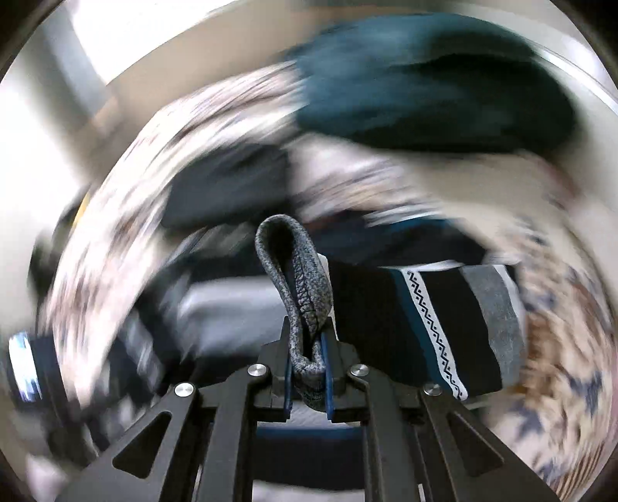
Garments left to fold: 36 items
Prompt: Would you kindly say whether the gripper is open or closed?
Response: The gripper is closed on a bunched piece of grey knit fabric.

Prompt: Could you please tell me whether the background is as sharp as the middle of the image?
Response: No, the background is noticeably blurred while the middle of the image is sharper.

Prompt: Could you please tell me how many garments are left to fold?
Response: There are 36 items left to fold.

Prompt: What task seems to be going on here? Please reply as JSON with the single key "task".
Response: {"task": "handling clothing or fabric with a gripper"}

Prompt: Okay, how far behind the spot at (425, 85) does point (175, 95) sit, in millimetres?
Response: 751mm

